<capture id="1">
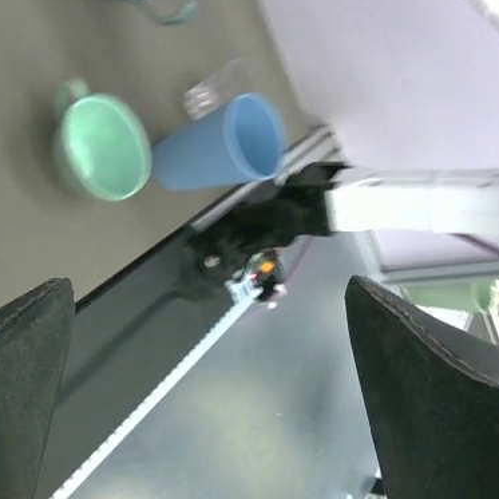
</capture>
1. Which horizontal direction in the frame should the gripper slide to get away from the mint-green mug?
right
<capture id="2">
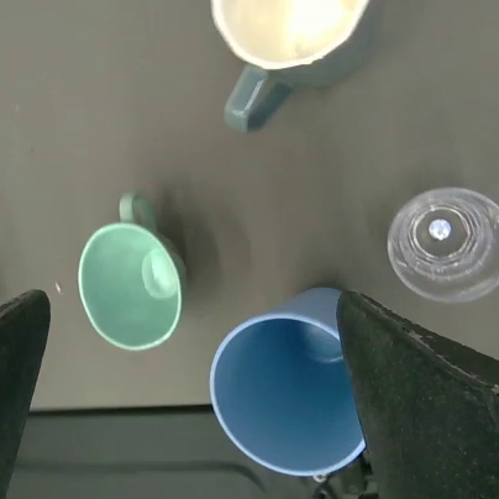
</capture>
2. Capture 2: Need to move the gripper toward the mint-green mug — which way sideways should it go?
left
